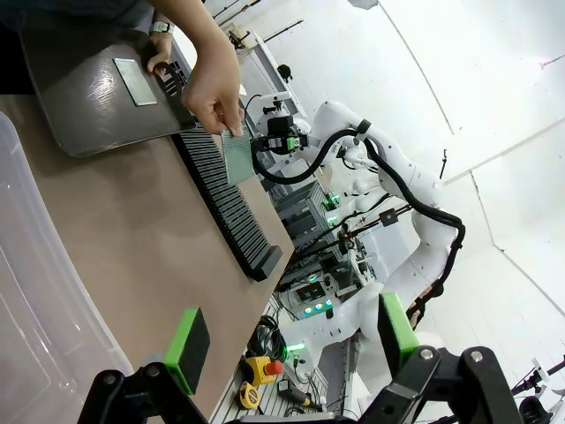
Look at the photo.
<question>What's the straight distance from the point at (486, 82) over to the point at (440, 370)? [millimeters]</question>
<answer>approx. 4637 millimeters</answer>
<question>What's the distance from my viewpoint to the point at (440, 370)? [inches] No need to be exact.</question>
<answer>approx. 4 inches</answer>
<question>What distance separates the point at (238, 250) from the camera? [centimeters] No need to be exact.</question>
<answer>approx. 77 centimeters</answer>
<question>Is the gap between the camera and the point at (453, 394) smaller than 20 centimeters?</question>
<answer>yes</answer>
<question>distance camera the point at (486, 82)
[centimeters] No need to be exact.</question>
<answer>approx. 341 centimeters</answer>
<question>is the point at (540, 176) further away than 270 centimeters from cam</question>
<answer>yes</answer>
